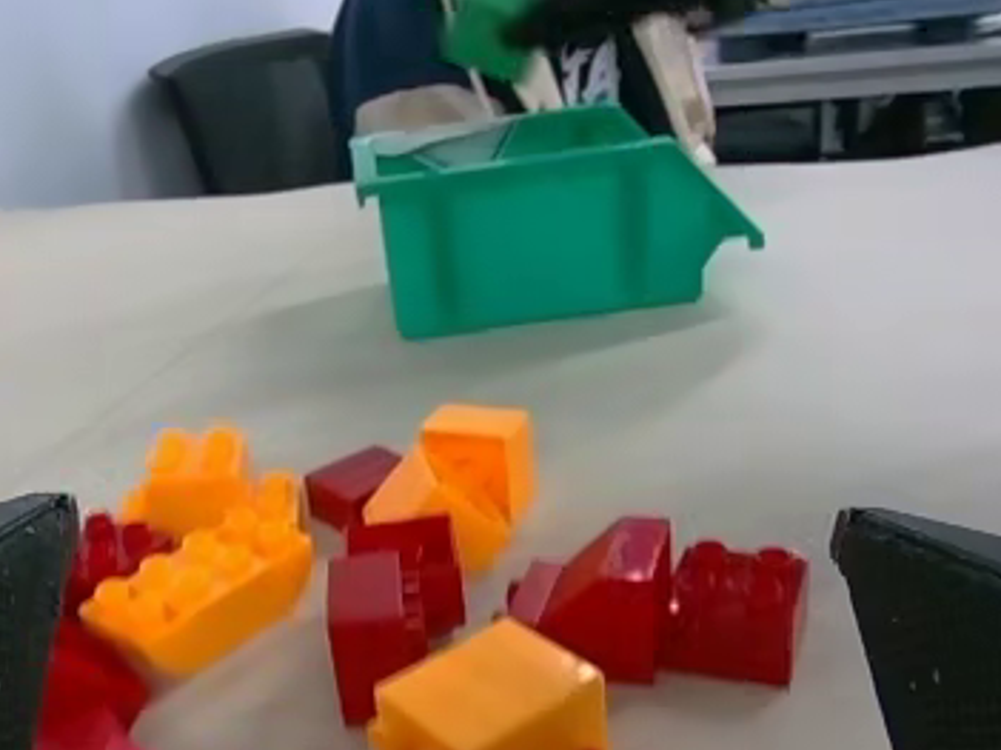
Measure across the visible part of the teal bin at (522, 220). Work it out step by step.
Real size ≈ 14.7 cm
Endpoints: (386, 239), (722, 193)
Size in the image = sqrt((722 - 386)^2 + (239 - 193)^2) = 339 px
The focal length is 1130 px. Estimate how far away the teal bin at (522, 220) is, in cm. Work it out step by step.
Depth = focal length * real size / size in the image = 1130 * 14.7 / 339 = 49.0 cm
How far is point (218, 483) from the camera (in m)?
0.346
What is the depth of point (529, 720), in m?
0.219
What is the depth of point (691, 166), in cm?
47.8
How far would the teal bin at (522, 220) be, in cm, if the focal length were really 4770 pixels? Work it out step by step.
Depth = focal length * real size / size in the image = 4770 * 14.7 / 339 = 206.8 cm
